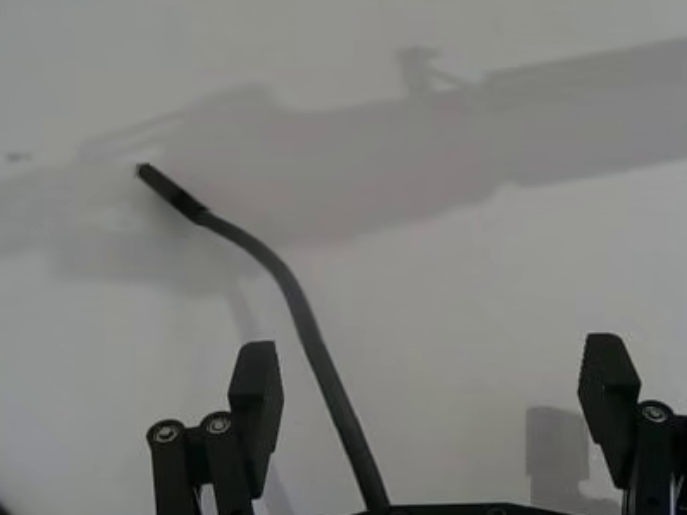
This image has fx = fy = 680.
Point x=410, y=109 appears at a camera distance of 30.4 cm.
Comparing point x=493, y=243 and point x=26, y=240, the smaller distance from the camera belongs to point x=493, y=243.
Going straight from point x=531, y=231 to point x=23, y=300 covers 20.1 cm.
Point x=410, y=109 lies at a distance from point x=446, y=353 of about 12.2 cm.
